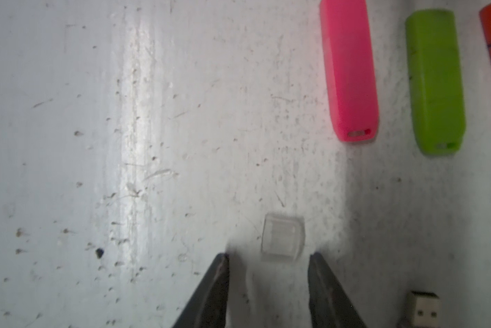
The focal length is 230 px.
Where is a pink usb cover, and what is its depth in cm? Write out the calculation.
Position in the image: (344, 13)
Edges: (325, 69), (373, 64)
Apparent size = √((373 - 325)² + (69 - 64)²) = 48 px
Actual size ≈ 2.0 cm
Distance from the camera = focal length · actual size / apparent size = 230 · 2.0 / 48 = 9.6 cm
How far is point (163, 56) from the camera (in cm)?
9.8
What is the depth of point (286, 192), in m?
0.101
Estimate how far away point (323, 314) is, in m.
0.075
